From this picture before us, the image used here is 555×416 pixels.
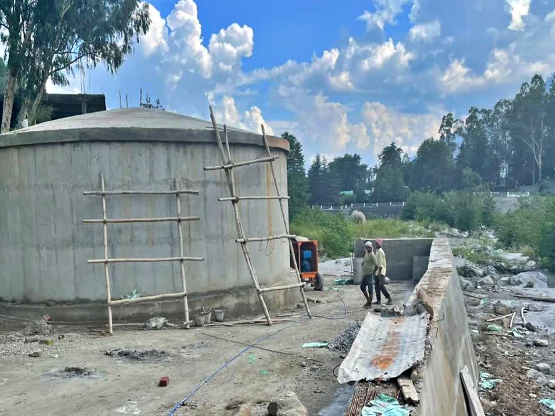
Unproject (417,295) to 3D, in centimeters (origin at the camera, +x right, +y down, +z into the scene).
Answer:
(198, 124, 744)

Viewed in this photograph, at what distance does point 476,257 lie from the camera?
23.7m

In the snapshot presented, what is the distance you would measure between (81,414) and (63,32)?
2387 centimetres

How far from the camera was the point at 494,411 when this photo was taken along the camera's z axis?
23.7 feet

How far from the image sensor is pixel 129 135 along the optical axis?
10401 mm

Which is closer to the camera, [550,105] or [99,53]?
[99,53]

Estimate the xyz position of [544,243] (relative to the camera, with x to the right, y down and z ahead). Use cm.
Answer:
(1074, 144, 2129)

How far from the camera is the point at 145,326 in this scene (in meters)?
10.00

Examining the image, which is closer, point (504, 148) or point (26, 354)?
point (26, 354)

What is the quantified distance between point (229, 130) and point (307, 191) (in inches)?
1761

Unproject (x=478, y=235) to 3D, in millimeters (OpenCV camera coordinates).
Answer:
(13798, 1912, 36339)

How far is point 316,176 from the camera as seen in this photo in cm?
7108

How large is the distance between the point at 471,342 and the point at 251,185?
5554 millimetres

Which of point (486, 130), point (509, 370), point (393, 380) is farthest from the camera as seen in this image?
point (486, 130)

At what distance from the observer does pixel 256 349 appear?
27.9ft

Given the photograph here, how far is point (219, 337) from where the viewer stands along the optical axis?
9345mm

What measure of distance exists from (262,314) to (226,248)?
1.67 meters

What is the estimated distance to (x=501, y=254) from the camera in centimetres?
2556

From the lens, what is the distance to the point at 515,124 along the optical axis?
69.9 meters

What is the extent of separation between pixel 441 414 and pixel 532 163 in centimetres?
7624

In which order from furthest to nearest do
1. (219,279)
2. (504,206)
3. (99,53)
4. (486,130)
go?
(486,130) > (504,206) > (99,53) > (219,279)

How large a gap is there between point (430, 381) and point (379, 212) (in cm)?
5401

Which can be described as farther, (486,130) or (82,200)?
(486,130)
